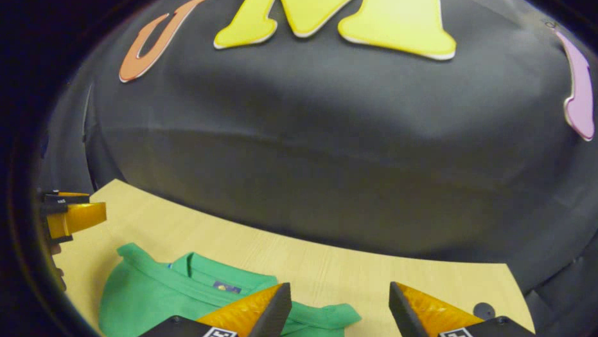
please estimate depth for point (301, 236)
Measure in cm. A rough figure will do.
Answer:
Estimated at 35 centimeters.
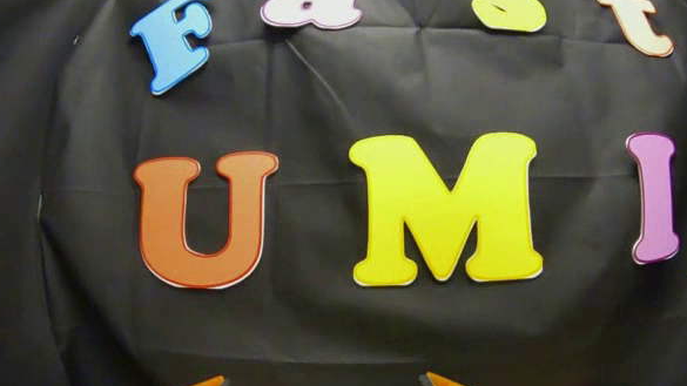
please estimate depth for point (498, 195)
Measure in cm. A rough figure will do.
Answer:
Estimated at 62 centimeters.
